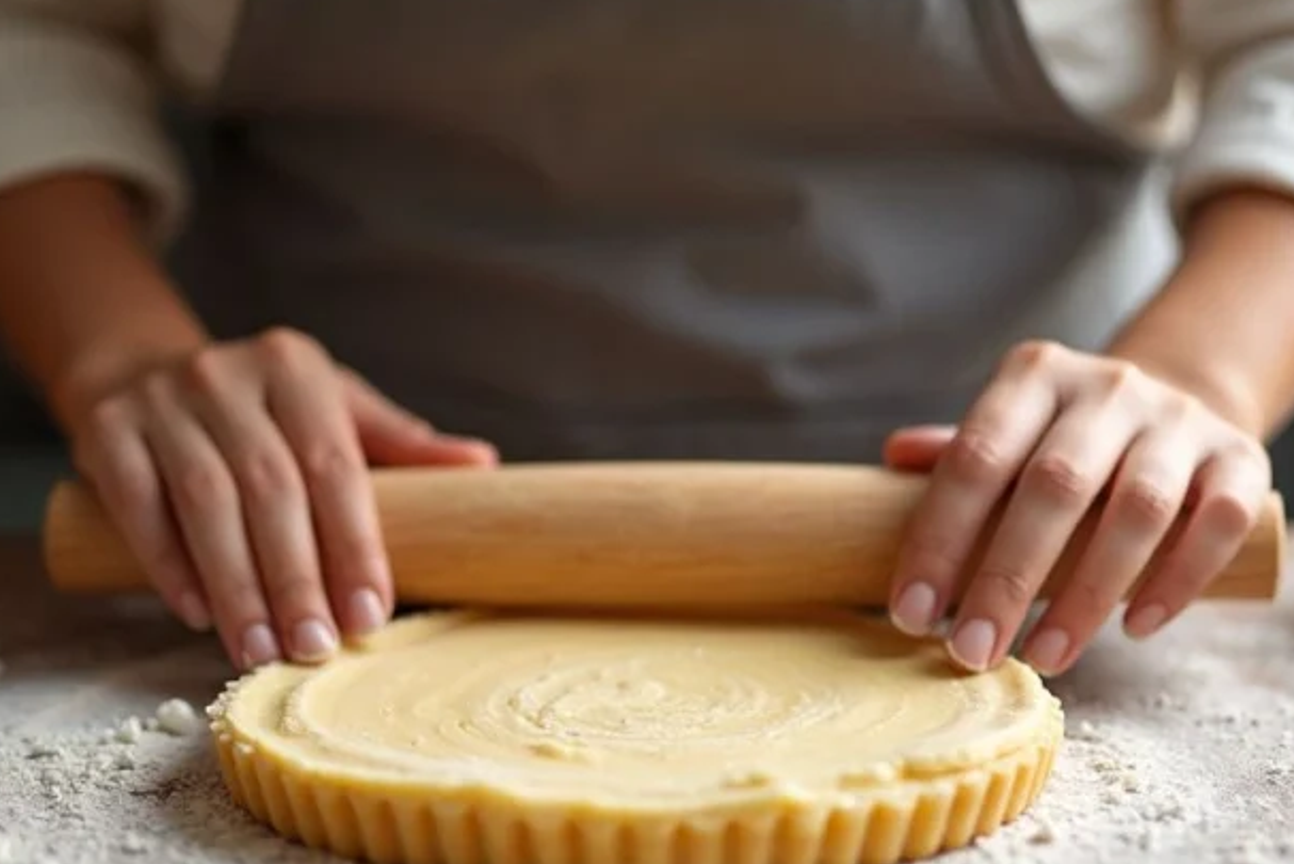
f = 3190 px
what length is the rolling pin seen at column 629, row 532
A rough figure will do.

16 in

